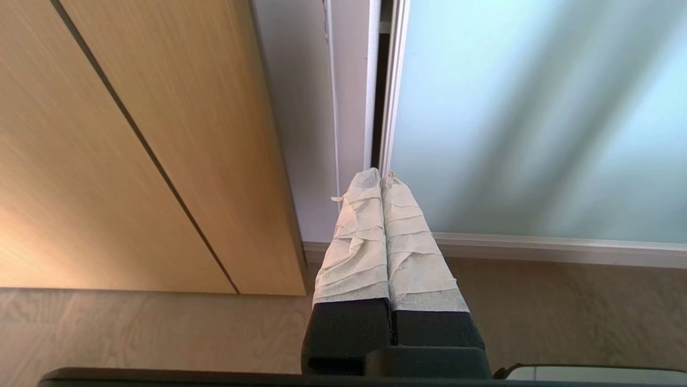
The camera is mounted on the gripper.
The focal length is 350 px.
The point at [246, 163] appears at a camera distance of 43.5 centimetres.
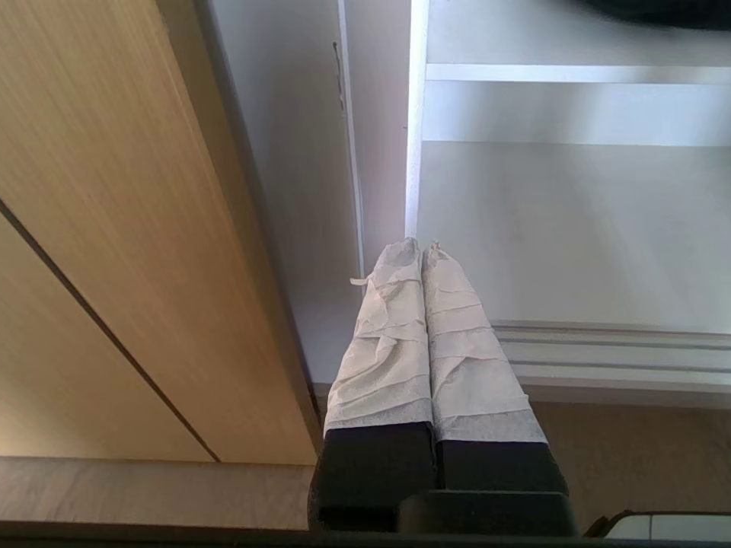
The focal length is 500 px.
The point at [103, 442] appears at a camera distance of 66.4 centimetres.
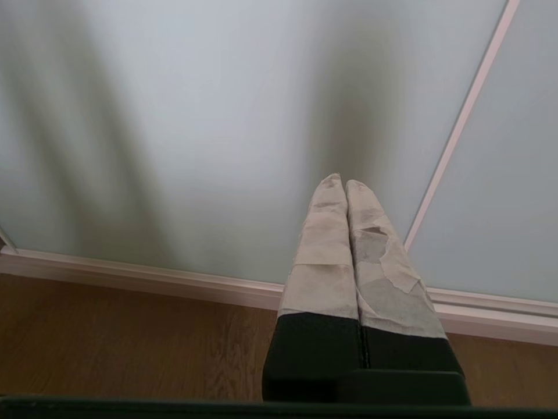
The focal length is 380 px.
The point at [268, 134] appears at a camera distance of 50.8 centimetres.
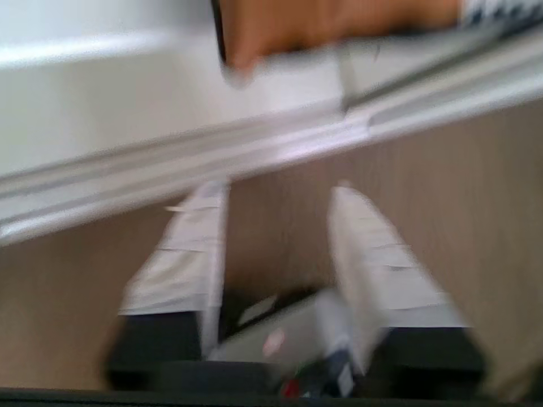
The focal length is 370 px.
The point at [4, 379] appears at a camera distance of 55.5 centimetres.
